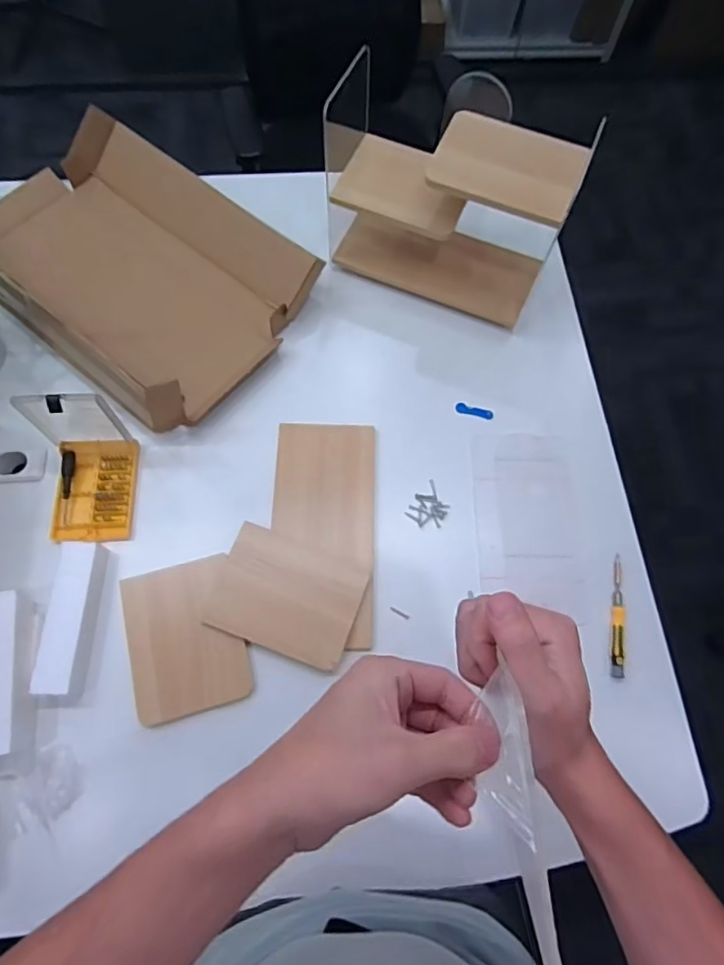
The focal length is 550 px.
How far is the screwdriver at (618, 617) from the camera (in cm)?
79.3
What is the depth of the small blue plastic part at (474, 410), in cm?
92.1
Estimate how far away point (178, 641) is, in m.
0.756
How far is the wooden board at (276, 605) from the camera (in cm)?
78.6
